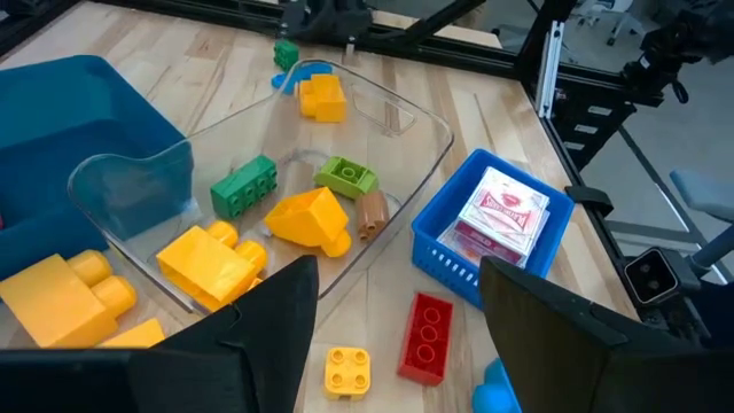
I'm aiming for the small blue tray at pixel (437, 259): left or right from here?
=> right
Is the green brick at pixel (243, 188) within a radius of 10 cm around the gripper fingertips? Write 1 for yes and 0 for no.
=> 0
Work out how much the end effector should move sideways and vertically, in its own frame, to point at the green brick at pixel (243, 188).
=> left 12.5 cm, then down 4.1 cm
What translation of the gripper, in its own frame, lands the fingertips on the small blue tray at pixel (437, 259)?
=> right 4.9 cm, then down 9.7 cm, then forward 19.5 cm
